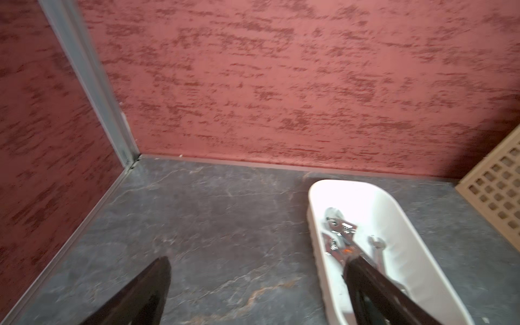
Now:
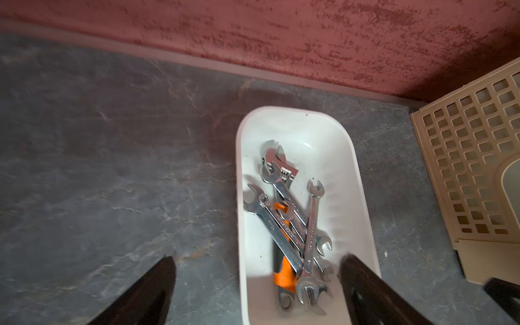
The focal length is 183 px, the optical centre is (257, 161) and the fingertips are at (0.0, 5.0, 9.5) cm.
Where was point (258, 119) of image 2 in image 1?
[319, 188]
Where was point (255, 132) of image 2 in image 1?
[318, 199]
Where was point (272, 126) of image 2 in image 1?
[329, 194]
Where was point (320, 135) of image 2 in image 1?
[368, 199]
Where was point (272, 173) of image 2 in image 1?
[336, 226]
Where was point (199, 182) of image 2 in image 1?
[284, 233]
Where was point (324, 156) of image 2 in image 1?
[377, 217]
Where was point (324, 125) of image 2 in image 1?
[369, 190]
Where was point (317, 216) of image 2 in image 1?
[385, 265]
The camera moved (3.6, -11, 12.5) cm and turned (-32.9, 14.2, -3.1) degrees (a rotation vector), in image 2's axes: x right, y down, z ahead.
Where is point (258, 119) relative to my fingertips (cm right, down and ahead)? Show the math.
Match in image 1: (319, 188)
Lens distortion: small, but non-square pixels can throw off triangulation
Estimated depth ≈ 22.8 cm
Right of the camera ≈ 0.1 cm
Down from the camera ≈ -4.9 cm
From the fingertips = (right, down, depth) − fingertips = (0.1, -4.9, 22.8) − (0.0, 5.0, 9.5) = (0.1, -9.9, 13.3) cm
Would the fingertips close on that exact spot? no
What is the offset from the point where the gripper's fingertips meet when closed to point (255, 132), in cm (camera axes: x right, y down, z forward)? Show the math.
Match in image 1: (318, 199)
Lens distortion: small, but non-square pixels can throw off triangulation
Estimated depth ≈ 26.4 cm
Right of the camera ≈ -0.3 cm
Down from the camera ≈ -3.9 cm
From the fingertips = (right, down, depth) − fingertips = (-0.3, -3.9, 26.4) − (0.0, 5.0, 9.5) = (-0.3, -8.9, 16.9) cm
Would the fingertips close on that exact spot? no
